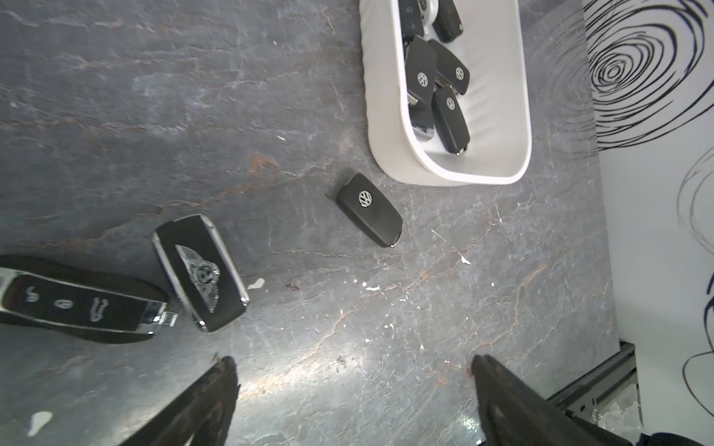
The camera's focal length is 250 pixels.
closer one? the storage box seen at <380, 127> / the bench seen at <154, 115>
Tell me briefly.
I'd say the bench.
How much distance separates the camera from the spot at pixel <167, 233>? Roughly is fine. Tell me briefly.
It's 14 centimetres away.
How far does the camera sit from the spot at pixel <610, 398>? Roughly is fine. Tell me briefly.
Around 42 centimetres.
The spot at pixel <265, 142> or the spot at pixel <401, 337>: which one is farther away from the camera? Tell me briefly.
The spot at pixel <401, 337> is the farther one.
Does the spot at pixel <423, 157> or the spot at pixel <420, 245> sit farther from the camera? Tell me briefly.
The spot at pixel <420, 245> sits farther back.
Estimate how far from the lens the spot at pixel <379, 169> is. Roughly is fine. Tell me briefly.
It's roughly 24 centimetres from the lens.
